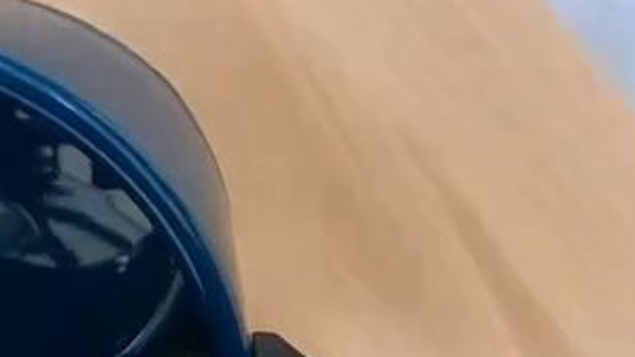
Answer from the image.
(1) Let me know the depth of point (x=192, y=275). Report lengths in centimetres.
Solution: Approximately 8.3 centimetres
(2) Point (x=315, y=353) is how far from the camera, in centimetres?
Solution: Approximately 21.2 centimetres
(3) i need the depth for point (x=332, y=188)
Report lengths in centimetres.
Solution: Approximately 20.9 centimetres
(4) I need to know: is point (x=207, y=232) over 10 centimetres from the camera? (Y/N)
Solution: N
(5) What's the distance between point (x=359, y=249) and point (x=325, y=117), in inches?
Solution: Approximately 1.6 inches
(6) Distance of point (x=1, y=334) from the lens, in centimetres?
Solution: Approximately 13.6 centimetres
